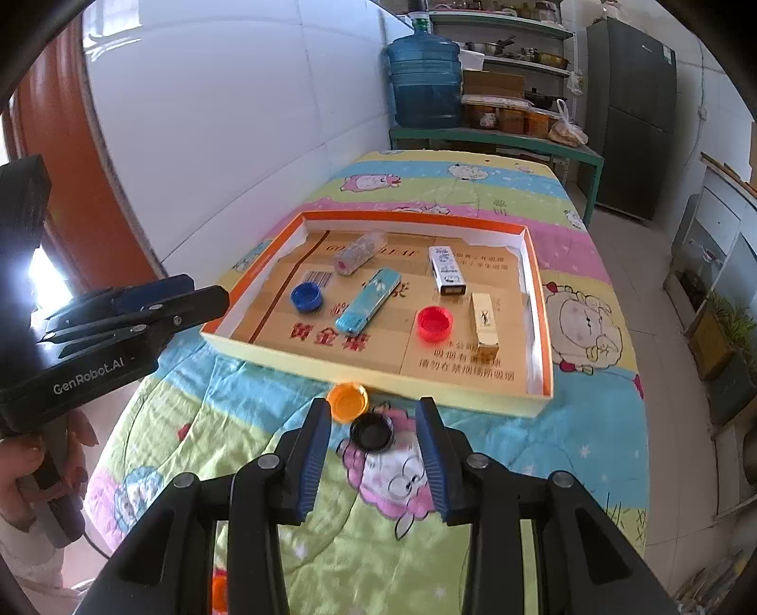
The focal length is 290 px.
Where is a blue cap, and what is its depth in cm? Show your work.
Position in the image: (306, 295)
Edge pixels: (292, 302), (320, 292)
Size in the image = sqrt((320 - 292)^2 + (302 - 292)^2) = 30 px
Actual size ≈ 3.0 cm
Distance = focal length * actual size / size in the image = 290 * 3.0 / 30 = 29.0 cm
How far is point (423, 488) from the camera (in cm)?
16.8
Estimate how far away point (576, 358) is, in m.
0.215
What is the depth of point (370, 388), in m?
0.214
